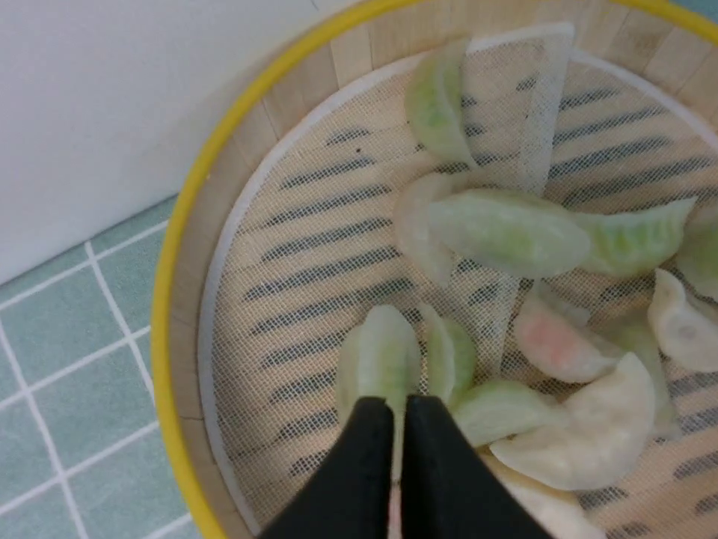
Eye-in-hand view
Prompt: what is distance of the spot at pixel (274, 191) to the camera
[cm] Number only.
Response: 28.2

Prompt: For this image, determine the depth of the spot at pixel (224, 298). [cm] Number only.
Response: 27.0

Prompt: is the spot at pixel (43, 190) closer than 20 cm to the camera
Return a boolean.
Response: False

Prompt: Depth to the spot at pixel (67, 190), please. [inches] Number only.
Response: 10.4

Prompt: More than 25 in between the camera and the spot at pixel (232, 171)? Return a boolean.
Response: False

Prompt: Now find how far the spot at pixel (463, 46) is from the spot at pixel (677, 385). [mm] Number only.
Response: 161

